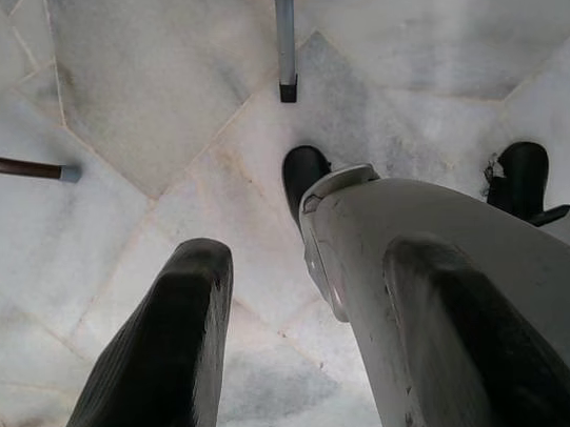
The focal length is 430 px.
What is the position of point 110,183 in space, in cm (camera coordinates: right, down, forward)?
(-26.0, -4.4, 63.4)

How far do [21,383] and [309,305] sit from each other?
0.506 metres

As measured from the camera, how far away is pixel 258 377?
0.674 m

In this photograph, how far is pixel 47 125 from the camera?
0.625 m

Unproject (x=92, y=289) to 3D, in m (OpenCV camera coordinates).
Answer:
(-0.304, 0.121, 0.664)

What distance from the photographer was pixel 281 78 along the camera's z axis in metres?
0.548

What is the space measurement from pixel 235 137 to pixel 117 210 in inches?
8.32

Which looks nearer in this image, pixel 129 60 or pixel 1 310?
pixel 129 60

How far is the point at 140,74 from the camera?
60.5cm

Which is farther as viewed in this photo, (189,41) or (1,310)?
(1,310)

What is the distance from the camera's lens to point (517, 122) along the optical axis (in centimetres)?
59.4

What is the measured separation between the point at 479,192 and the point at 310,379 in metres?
0.380

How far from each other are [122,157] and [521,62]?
57.1 centimetres

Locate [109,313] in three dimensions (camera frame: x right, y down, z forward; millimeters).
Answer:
(-280, 160, 669)

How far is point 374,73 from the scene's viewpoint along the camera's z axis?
0.590 meters

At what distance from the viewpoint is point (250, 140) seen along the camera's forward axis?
0.611 m

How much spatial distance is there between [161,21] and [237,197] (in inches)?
10.34

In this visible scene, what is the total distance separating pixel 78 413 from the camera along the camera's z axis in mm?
57

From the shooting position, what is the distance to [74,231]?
650 mm

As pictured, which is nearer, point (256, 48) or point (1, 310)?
point (256, 48)

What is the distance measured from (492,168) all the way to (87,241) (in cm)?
60.6
